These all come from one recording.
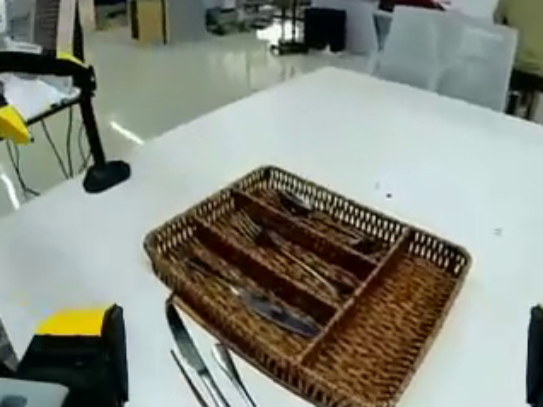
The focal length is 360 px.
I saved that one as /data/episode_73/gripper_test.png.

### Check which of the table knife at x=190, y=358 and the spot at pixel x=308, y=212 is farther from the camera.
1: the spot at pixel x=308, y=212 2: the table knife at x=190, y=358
1

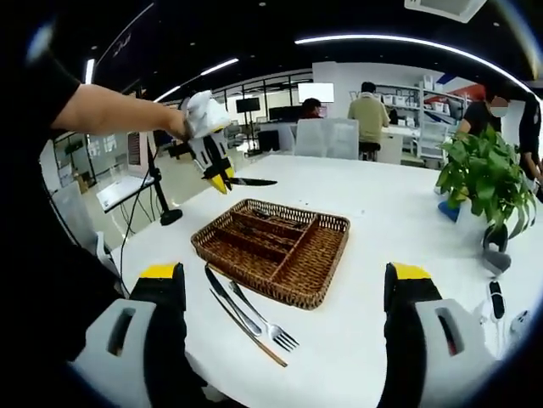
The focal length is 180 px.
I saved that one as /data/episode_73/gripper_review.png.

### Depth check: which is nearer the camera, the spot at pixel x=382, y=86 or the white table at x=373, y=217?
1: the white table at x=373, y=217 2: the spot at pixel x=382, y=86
1

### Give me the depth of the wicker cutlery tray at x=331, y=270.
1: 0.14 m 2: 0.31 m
2

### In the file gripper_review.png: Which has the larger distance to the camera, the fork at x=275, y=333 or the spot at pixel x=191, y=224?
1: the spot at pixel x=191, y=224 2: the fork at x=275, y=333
1

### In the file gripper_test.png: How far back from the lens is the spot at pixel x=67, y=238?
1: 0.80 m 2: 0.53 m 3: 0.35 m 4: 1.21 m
2

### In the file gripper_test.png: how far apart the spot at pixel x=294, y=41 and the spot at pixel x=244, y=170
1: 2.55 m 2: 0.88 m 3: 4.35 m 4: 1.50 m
3

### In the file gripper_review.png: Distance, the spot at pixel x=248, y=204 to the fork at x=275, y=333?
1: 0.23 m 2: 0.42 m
2

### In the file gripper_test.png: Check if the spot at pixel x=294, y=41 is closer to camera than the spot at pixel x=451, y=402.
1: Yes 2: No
2

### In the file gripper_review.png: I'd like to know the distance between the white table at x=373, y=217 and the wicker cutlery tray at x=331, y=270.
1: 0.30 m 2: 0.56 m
1

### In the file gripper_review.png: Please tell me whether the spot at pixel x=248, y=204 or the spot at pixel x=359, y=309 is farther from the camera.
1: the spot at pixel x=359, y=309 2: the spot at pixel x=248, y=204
2

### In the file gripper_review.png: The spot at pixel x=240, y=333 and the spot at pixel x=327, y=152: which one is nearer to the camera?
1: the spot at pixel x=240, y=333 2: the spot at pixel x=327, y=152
1

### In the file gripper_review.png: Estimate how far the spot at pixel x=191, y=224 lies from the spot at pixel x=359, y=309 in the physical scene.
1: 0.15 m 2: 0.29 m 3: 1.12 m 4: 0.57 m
4

